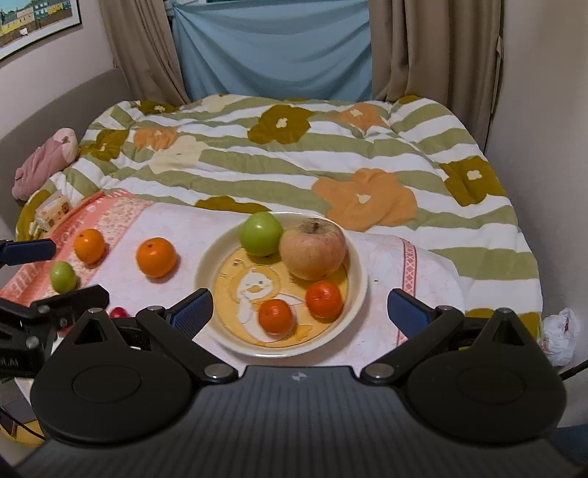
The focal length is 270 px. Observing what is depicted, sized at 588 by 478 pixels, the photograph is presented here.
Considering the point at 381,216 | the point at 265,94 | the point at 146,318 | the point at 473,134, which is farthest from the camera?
the point at 265,94

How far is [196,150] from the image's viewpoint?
37.02 inches

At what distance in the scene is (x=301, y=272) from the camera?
0.966ft

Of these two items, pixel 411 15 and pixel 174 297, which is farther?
pixel 411 15

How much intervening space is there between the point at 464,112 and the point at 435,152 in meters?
0.52

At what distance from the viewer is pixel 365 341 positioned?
10.53 inches

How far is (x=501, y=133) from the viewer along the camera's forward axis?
0.95m

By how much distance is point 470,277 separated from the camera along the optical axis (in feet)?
1.59

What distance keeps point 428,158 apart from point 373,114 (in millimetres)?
391

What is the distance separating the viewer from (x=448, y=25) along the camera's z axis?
78.7cm

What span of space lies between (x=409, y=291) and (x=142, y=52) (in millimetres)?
1790

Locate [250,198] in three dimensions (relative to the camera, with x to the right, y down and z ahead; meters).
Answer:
(-0.131, -0.082, 0.747)

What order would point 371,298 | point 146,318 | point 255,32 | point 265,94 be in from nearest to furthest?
point 146,318
point 371,298
point 255,32
point 265,94

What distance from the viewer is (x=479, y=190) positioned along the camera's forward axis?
649 millimetres

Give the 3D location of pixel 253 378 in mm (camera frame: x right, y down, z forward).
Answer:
(-10, 34, 54)

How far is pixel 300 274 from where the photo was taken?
29.6 centimetres

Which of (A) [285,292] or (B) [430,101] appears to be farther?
(B) [430,101]

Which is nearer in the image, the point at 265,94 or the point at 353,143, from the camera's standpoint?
the point at 353,143

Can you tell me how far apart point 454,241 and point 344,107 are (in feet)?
2.68

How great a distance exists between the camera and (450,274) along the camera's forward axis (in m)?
0.30

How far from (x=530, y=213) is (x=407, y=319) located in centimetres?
103.6

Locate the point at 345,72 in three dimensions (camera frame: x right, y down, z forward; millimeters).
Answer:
(254, -827, 1286)

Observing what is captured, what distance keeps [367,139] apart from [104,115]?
133.0 cm
